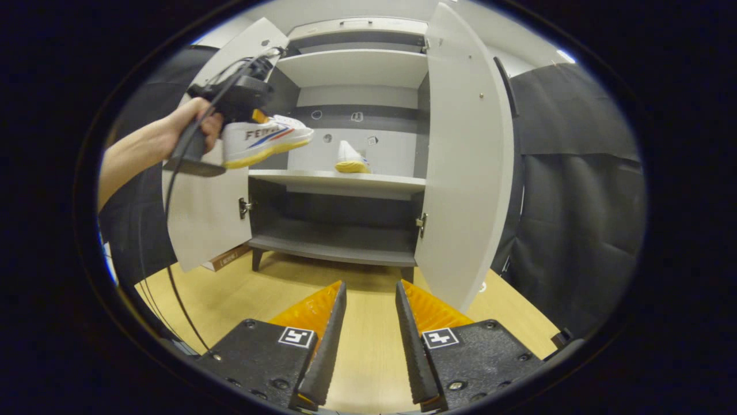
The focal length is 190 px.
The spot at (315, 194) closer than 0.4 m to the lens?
No.
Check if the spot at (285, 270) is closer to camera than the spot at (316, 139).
Yes.
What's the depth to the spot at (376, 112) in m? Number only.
0.538
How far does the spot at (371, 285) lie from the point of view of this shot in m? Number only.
0.443
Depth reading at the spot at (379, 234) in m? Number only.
0.531
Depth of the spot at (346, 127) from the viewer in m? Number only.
0.553
